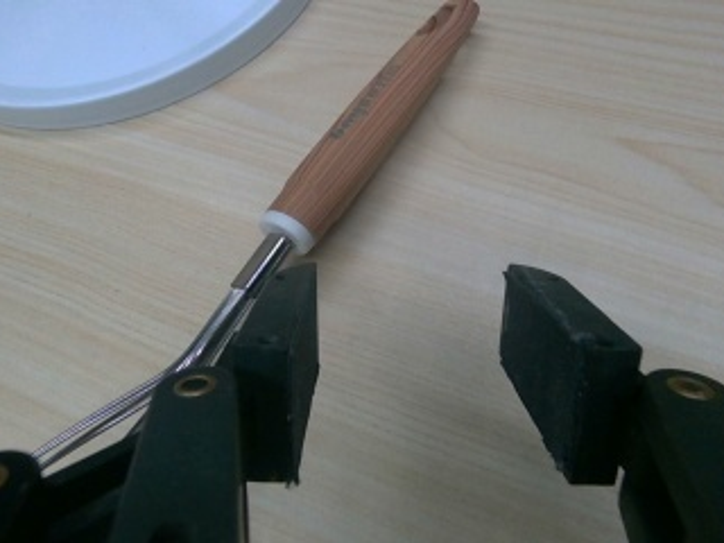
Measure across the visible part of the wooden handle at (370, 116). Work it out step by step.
Real size ~ 1.9 cm
Edge pixels: (352, 102), (397, 137)
Size in the image = sqrt((397 - 352)**2 + (137 - 102)**2) = 57 px
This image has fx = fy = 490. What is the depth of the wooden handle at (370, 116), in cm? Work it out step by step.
Depth = focal length * real size / size in the image = 490 * 1.9 / 57 = 16.3 cm
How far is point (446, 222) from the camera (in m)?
0.163
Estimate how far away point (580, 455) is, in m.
0.073
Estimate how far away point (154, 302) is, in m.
0.164
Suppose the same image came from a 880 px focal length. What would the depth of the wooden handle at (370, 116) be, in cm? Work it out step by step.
Depth = focal length * real size / size in the image = 880 * 1.9 / 57 = 29.3 cm
